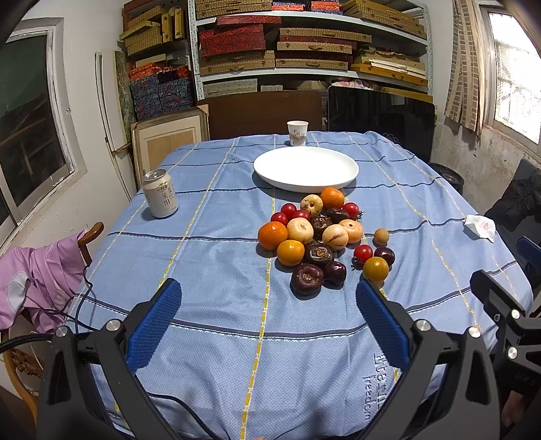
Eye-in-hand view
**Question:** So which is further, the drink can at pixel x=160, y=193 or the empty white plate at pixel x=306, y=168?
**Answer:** The empty white plate

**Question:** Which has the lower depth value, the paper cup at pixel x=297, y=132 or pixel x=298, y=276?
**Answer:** Pixel x=298, y=276

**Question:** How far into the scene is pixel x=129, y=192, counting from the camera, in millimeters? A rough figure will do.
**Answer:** 1465 millimeters

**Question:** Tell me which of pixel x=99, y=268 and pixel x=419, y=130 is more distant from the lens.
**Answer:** Pixel x=419, y=130

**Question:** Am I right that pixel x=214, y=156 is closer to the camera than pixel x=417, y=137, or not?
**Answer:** Yes

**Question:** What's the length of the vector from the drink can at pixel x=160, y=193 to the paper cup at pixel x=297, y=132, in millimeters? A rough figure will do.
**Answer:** 490 millimeters

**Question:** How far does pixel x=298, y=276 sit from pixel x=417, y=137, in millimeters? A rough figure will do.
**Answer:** 1808 millimeters

